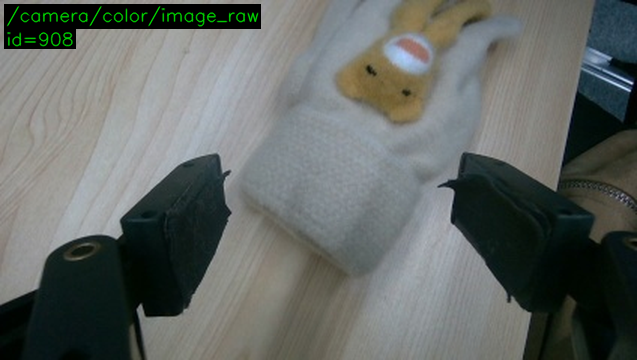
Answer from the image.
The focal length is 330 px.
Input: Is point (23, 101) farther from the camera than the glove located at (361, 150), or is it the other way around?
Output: point (23, 101)
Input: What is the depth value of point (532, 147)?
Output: 19.2 cm
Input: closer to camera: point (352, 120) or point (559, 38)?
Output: point (352, 120)
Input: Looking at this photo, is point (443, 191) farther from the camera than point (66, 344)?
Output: yes
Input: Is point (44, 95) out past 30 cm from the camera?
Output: no
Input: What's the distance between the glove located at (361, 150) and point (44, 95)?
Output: 18.0 cm
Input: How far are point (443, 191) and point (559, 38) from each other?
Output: 14.6 cm
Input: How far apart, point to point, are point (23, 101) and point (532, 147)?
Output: 29.2 cm
